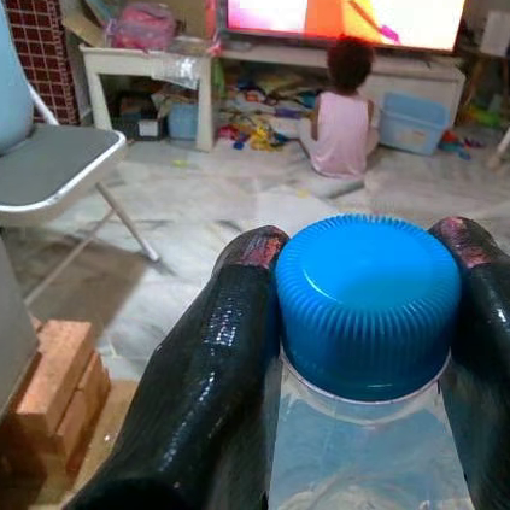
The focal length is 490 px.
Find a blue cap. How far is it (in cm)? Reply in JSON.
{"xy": [367, 298], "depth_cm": 6.8}
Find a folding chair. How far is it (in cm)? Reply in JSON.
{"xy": [47, 166], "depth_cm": 102.4}
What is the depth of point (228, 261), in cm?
9.5
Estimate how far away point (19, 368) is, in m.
0.819
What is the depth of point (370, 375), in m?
0.069
